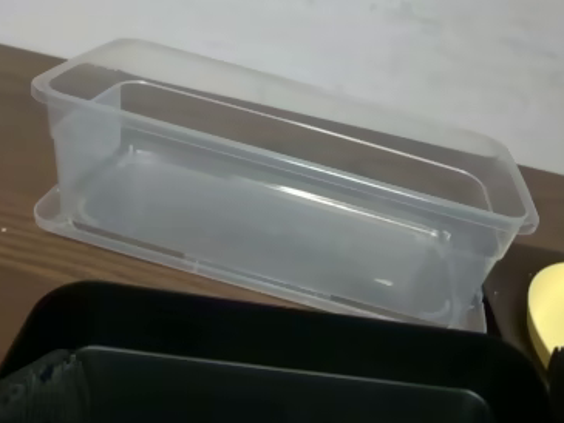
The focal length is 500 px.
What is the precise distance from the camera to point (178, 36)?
570 mm

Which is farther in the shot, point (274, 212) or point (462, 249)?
point (274, 212)

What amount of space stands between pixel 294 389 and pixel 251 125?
220mm

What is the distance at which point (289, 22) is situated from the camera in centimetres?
54.6

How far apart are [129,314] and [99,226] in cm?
10.6

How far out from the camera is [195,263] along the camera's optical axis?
35.4cm

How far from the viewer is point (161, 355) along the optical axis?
0.289 m

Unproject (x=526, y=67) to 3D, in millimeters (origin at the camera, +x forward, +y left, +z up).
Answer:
(542, -275, 163)

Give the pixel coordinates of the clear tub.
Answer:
(278, 181)

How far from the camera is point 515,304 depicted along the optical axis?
1.251 feet

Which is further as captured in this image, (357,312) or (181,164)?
(357,312)

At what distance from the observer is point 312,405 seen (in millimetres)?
279

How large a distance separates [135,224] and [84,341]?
98 millimetres

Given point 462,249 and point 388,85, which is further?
point 388,85

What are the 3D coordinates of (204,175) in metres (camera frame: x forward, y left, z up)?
(0.326, 0.049, 0.024)

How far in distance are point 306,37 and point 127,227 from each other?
0.312 metres

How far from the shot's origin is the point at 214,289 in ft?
1.122

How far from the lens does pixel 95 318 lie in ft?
0.917
